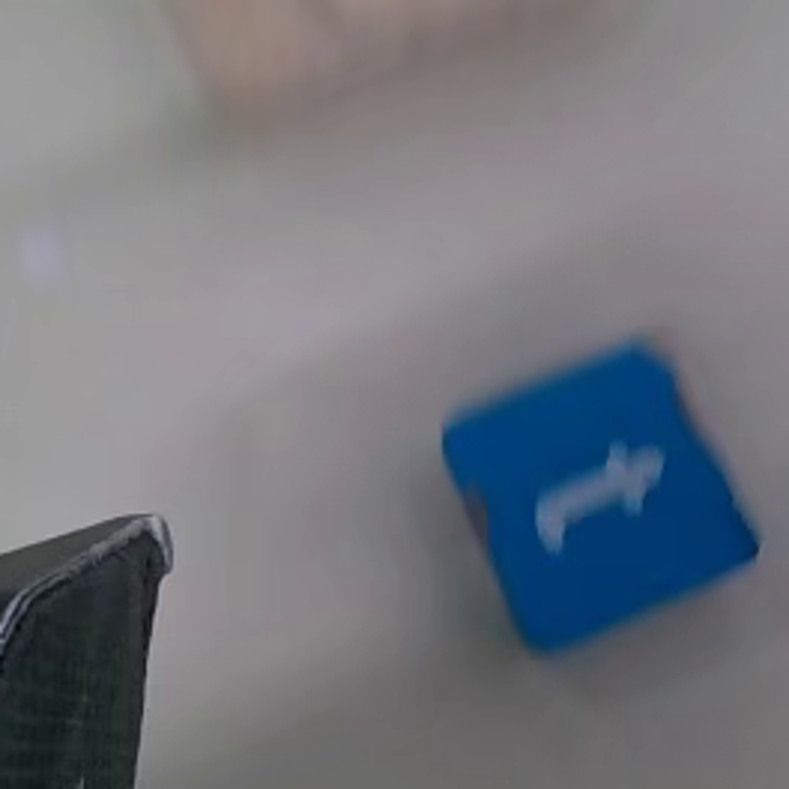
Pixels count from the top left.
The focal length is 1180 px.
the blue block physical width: 29 mm
